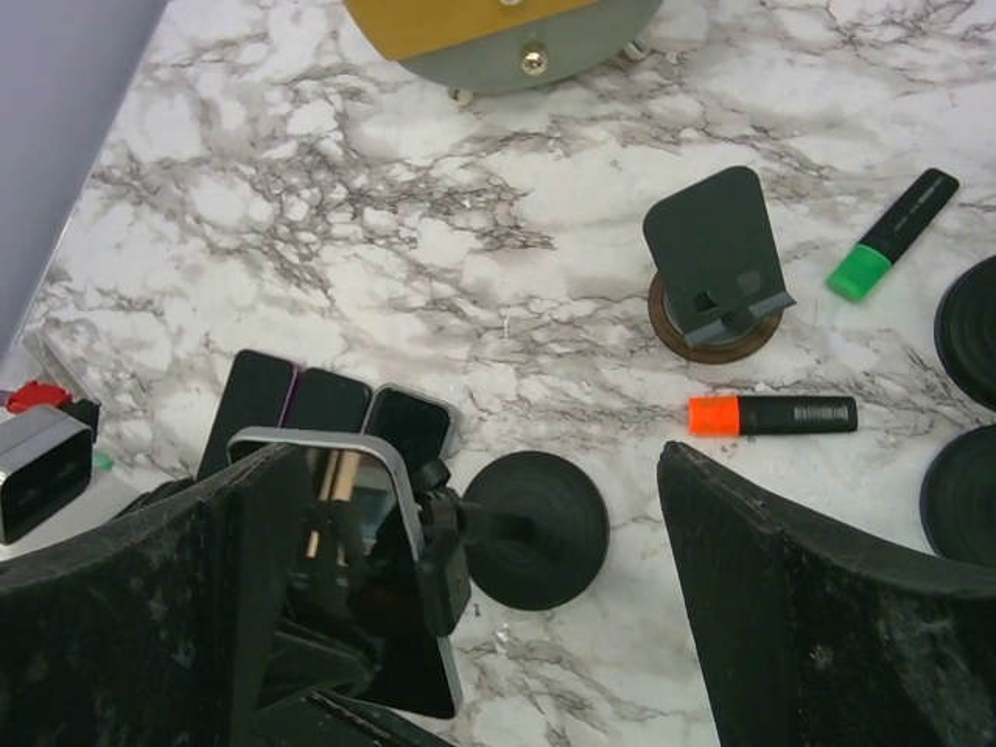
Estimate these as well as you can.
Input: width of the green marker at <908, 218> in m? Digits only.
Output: 0.025
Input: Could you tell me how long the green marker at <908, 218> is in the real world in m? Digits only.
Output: 0.107
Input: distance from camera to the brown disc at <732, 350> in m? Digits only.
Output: 0.427
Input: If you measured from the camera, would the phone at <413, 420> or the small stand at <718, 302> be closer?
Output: small stand
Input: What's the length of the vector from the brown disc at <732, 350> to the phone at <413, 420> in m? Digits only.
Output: 0.244
